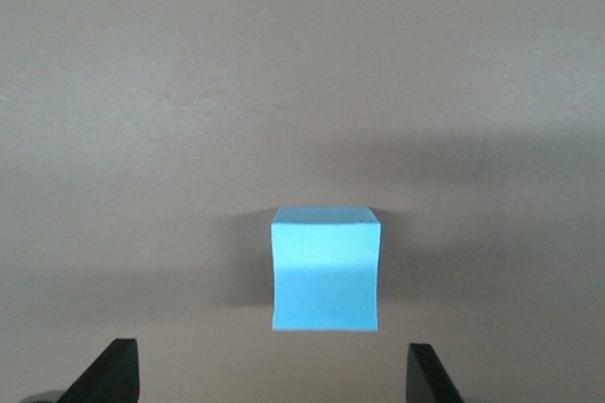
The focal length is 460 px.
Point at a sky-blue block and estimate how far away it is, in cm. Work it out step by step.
Location: (326, 245)
Opposite edges: (274, 268), (376, 268)
Span in pixels = 376 − 274 = 102 px
Real span ≈ 5.5 cm
Distance from the camera = focal length × real span ÷ span in pixels = 460 × 5.5 ÷ 102 = 24.8 cm
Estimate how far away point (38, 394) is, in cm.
31.7
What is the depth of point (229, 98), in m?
0.294
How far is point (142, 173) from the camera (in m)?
0.301
